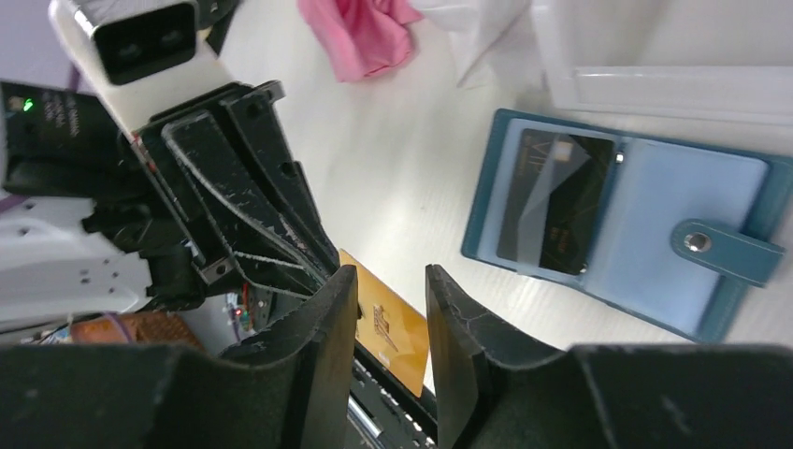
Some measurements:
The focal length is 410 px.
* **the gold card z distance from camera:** 18.5 centimeters.
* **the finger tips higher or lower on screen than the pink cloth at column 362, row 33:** Lower.
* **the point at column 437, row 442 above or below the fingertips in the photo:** Below.
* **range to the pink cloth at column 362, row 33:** 36.2 centimeters.
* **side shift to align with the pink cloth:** 2.7 centimeters left.
